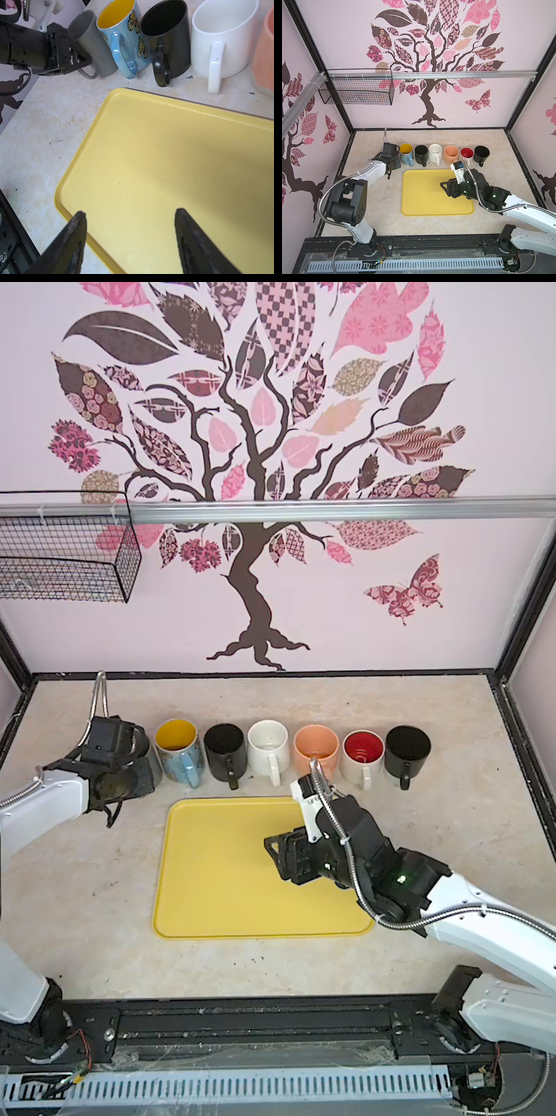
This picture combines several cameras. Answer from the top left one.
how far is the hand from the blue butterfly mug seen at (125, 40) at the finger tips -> 284 millimetres
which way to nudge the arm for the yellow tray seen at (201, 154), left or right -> right
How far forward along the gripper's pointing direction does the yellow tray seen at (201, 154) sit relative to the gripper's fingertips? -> 132 millimetres
